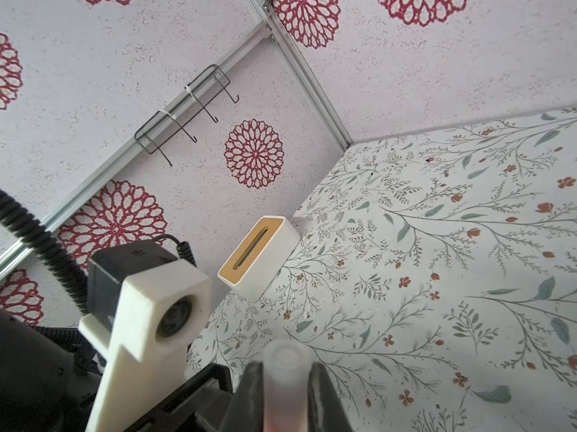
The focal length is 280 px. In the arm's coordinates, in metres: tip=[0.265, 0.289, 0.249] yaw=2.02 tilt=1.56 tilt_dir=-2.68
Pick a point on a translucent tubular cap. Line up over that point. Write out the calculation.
Translucent tubular cap: pixel (287, 355)
Spot straight below the gripper: (283, 379)
Error right in the image ≈ 0.011 m
Error up in the image ≈ -0.003 m
Image right, in the arm's axes = (cos(yaw), sin(yaw)) = (cos(2.02), sin(2.02)) = (-0.434, 0.901)
Image up, in the arm's axes = (-sin(yaw), cos(yaw)) = (-0.901, -0.434)
Move = error right · image right + error up · image up = 0.011 · (-0.434, 0.901) + (-0.003) · (-0.901, -0.434) = (-0.002, 0.011) m
New position = tip + move = (0.265, 0.289) + (-0.002, 0.011) = (0.263, 0.300) m
Distance to move = √((-0.002)² + 0.011²) = 0.011 m
Lined up before the move (within 0.02 m)? 0.011 < 0.02, so yes
